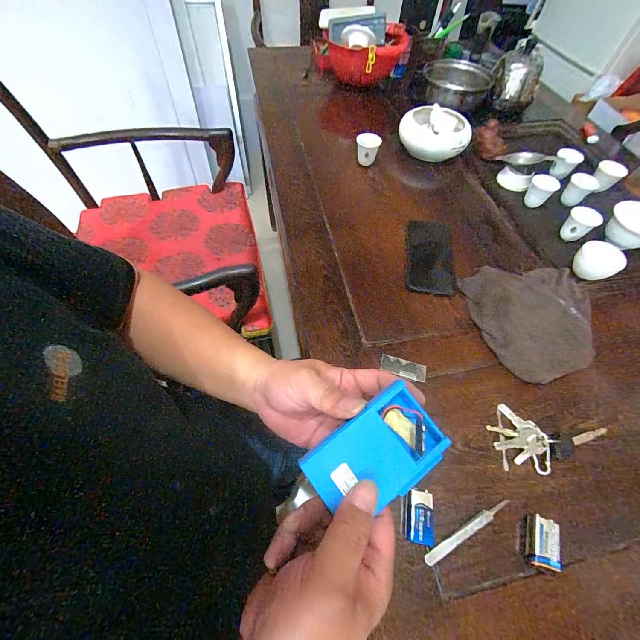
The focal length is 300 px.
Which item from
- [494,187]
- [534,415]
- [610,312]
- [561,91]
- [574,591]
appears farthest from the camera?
[561,91]

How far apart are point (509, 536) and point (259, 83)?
130.2 cm

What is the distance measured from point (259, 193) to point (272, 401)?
1515 millimetres

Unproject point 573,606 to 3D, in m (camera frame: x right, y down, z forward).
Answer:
(0.240, 0.271, 0.288)

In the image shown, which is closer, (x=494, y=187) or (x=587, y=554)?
(x=587, y=554)

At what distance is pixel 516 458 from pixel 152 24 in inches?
67.72

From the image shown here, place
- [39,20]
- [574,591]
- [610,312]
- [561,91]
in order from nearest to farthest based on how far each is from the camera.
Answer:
[574,591] → [610,312] → [561,91] → [39,20]

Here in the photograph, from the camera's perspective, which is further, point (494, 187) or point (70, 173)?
point (70, 173)

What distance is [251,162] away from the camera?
1.498 m

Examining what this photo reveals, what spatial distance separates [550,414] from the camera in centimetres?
38.4

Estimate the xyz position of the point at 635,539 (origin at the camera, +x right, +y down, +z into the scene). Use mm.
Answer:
(333, 231, 321)

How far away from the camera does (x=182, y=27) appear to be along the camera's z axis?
1138 mm

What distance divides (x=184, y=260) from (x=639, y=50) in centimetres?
166.2

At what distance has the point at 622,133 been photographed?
2.934 feet

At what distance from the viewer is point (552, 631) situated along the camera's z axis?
0.913 ft

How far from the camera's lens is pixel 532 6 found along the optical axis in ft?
3.996

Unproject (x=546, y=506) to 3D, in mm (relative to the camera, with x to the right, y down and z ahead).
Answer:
(246, 203, 332)

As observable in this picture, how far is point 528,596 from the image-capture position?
0.956 ft

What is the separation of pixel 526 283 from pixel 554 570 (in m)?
0.346

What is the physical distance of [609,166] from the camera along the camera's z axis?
606mm

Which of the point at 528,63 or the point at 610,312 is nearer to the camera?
the point at 610,312

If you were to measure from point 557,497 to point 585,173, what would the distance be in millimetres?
586

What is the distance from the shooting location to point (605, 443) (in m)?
0.368
